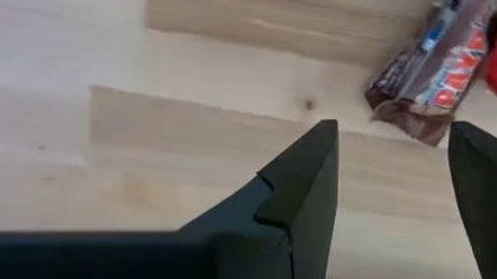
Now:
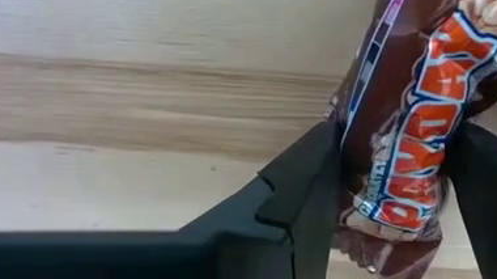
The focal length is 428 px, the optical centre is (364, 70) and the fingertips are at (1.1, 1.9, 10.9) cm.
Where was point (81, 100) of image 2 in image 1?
[215, 9]
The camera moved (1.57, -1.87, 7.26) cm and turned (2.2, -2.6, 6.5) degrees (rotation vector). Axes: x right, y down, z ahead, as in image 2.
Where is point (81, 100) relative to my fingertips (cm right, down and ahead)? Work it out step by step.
In image 1: (215, 9)
Lens distortion: small
Without the rotation = (215, 9) rotated by (-2.2, 2.6, -6.5) degrees = (232, 42)
Disparity in x = 232 - 81 = 151 px
Pixels from centre = 232 - 364 = -132 px
Depth = (focal length * move right - pixels from centre * move ahead) / disparity = (428 * 1.57 - (-132) * 7.26) / 151 = (671.96 - (-958.32)) / 151 = 1630.28 / 151 = 10.8 cm
Right of the camera = (x - centre x) * depth / focal length = (81 - 364) * 10.8 / 428 = -7.1 cm
Down from the camera = (y - centre y) * depth / focal length = (100 - 70) * 10.8 / 428 = 0.8 cm
From the fingertips = (right, down, depth) - fingertips = (-7.1, 0.8, 10.8) - (1.1, 1.9, 10.9) = (-8.2, -1.1, -0.1) cm
Would closing now pinch that exact spot? no
